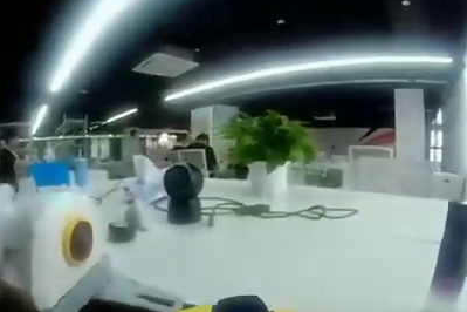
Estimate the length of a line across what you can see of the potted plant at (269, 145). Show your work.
Physical size ≈ 24.9 cm
Edges: (244, 164), (301, 123)
Apparent size = √((301 - 244)² + (164 - 123)²) = 70 px
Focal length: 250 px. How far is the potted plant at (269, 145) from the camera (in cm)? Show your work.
Depth = focal length · physical size / apparent size = 250 · 24.9 / 70 = 88.9 cm
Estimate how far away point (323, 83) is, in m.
4.307
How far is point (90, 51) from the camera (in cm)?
264.5
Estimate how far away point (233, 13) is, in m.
2.384
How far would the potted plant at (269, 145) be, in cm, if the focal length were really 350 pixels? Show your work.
Depth = focal length · physical size / apparent size = 350 · 24.9 / 70 = 124.5 cm
